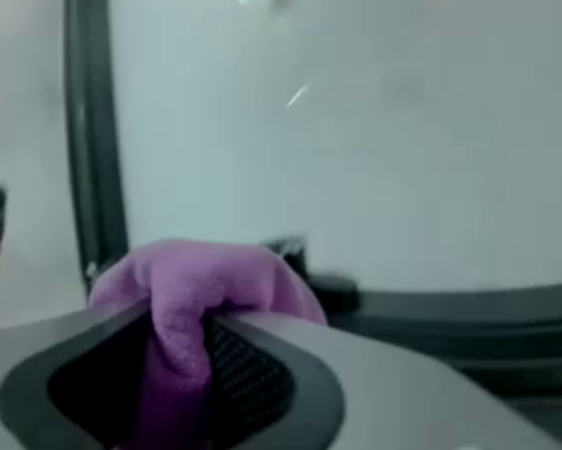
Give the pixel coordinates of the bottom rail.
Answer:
[523, 321]

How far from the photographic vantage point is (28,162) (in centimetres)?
35.4

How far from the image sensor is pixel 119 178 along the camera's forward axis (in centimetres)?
46.4

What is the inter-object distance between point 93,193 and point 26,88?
0.995 feet

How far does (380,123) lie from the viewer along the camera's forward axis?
259mm

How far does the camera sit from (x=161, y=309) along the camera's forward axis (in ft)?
0.296

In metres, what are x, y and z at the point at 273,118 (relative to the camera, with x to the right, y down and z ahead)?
(-0.004, -0.127, 0.305)

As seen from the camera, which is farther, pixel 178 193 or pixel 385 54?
pixel 178 193

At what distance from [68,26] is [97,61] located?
0.378ft

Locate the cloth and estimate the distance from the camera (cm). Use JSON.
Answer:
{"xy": [190, 328], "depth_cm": 9.4}

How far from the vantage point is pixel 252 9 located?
26.9 cm

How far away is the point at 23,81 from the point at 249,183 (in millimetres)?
555

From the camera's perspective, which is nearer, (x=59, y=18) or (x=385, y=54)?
(x=385, y=54)

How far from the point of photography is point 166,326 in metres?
0.090

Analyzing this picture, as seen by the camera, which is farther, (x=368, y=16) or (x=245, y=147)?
(x=245, y=147)

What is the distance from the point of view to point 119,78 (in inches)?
15.96

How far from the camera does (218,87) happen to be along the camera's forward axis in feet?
1.062

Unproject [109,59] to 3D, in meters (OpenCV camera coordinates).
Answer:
(-0.356, -0.365, 0.409)

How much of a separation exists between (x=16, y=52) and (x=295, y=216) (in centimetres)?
67.9
